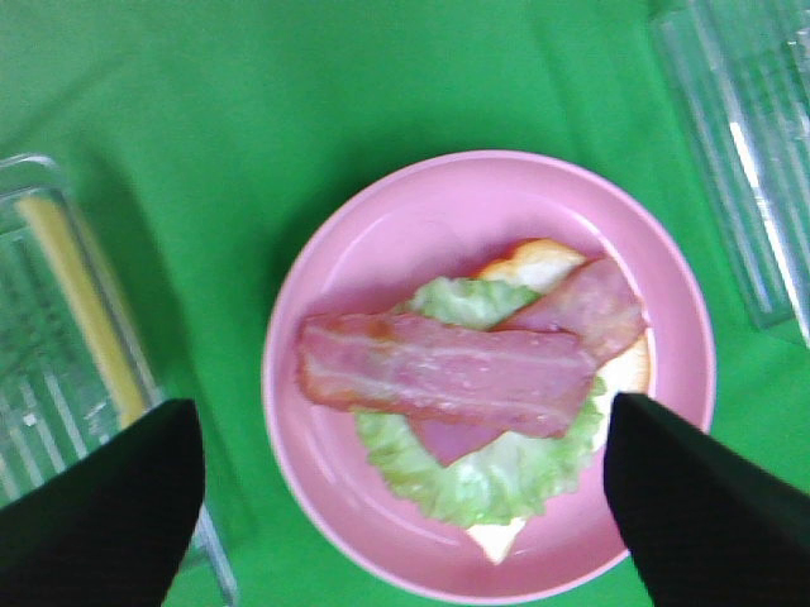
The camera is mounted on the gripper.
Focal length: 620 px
Nudging the bread slice seen at column 538, row 264 so it sits further from the image's vertical centre line means moving it which way, left or right? Answer: Right.
If the gripper shifted slightly right, as seen from its camera, would its distance to the bread slice seen at column 538, row 264 become larger or smaller? Answer: Smaller.
